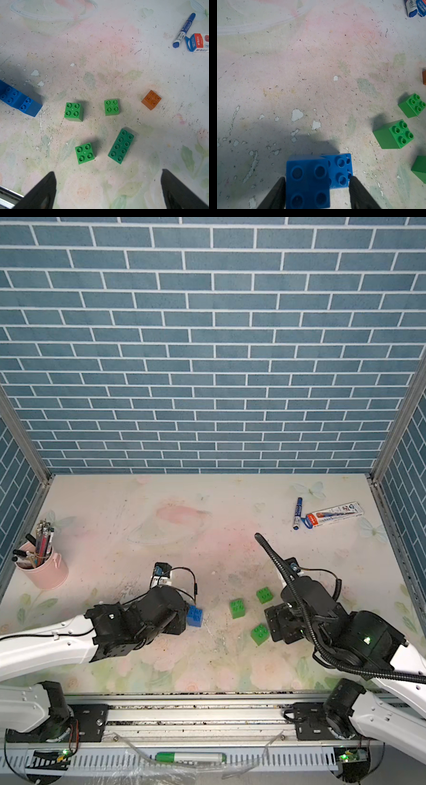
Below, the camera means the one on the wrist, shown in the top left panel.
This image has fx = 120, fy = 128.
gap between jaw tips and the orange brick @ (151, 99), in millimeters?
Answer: 222
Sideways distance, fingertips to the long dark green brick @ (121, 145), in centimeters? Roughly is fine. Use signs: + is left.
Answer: -3
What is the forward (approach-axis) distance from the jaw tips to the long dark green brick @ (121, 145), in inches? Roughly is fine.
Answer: 5
